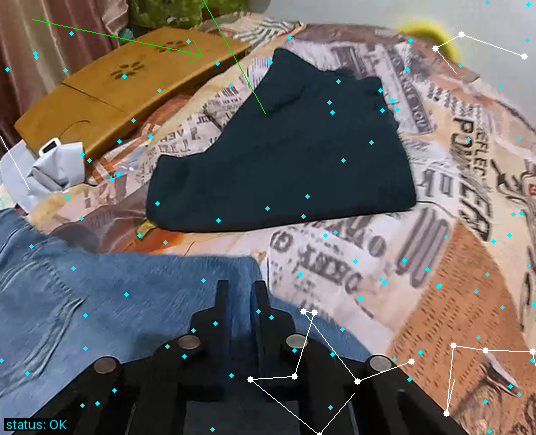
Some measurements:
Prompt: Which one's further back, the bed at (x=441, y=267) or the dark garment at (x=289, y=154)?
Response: dark garment

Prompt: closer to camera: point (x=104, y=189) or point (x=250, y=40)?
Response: point (x=104, y=189)

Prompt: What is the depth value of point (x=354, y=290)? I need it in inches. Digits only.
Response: 5.8

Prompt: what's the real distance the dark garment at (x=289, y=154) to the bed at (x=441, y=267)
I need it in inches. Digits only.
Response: 6.3

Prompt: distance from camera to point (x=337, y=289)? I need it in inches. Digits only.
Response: 5.8

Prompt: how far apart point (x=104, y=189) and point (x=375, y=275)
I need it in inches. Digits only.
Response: 11.1

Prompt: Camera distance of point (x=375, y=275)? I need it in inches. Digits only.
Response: 6.1

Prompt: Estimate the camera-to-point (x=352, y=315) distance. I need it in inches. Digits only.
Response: 5.6

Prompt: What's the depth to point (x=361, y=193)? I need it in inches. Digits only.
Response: 6.9

